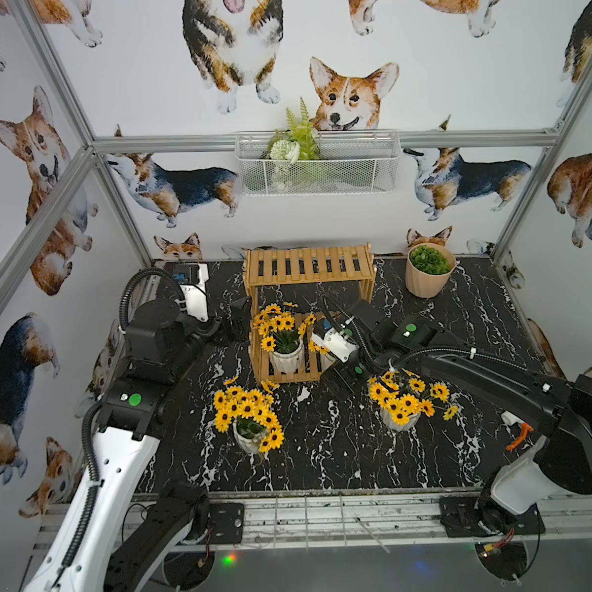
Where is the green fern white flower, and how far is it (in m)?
(299, 142), 0.835 m
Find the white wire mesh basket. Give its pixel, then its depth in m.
(361, 162), 0.860 m
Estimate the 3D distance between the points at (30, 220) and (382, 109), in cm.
81.6
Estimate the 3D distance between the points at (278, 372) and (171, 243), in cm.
59.4
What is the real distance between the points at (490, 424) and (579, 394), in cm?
48.6
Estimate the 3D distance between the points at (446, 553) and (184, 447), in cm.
59.5
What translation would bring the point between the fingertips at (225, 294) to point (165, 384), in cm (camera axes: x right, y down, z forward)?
-4.1, 12.0, -18.1
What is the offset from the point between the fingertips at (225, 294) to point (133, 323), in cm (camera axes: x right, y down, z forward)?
-6.9, 3.5, -21.2
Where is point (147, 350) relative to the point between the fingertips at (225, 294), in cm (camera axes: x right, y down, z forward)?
-4.9, 6.8, -21.8
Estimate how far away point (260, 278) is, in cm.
82.0
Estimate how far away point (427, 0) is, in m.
0.752
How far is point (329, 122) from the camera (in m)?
0.933
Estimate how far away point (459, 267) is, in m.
1.227
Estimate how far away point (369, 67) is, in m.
0.836
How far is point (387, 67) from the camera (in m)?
0.838
